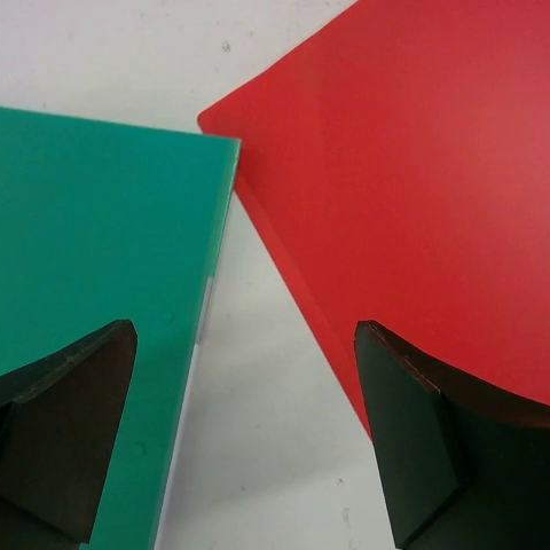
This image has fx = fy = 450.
<question>Would pushing the red folder at pixel (464,195) to the left, as seen from the camera, move it toward the green folder at pixel (52,264)?
a) yes
b) no</question>
<answer>a</answer>
<question>Scanning the photo from the right edge inward, does the green folder at pixel (52,264) show up earlier than the red folder at pixel (464,195)?
a) yes
b) no</question>
<answer>b</answer>
